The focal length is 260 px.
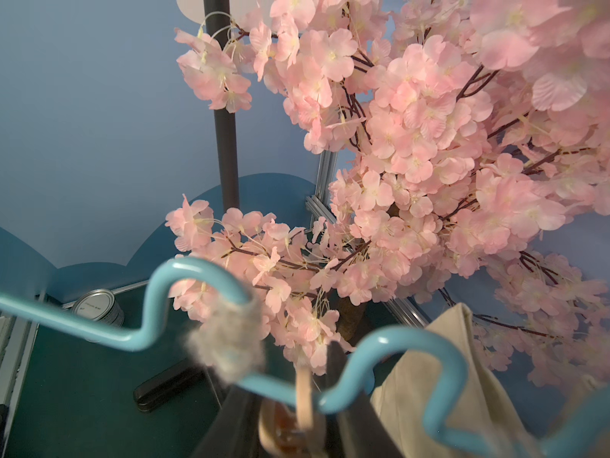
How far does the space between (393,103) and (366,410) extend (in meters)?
0.238

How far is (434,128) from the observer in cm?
23.4

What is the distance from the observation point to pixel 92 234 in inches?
21.15

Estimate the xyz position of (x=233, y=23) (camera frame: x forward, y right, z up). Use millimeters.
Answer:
(211, -63, 167)

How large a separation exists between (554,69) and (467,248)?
0.507 feet

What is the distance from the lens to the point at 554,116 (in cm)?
22.1

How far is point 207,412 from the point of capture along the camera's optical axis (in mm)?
464

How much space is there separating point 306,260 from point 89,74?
459 mm

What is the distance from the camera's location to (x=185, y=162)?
0.552 m

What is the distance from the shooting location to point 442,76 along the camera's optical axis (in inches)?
8.66

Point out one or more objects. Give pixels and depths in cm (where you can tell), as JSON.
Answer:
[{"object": "pale pink peg", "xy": [304, 395]}, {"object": "tin can", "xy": [98, 307], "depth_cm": 50.3}, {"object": "wavy bar", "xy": [162, 285], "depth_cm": 6.5}]

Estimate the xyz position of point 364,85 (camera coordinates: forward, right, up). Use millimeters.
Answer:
(269, 62, 142)

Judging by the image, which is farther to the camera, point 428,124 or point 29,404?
point 29,404

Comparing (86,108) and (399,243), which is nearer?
(399,243)

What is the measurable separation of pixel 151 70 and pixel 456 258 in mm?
542

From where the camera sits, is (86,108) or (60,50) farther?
(86,108)

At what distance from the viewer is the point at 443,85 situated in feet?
0.719

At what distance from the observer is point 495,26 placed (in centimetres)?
13.5
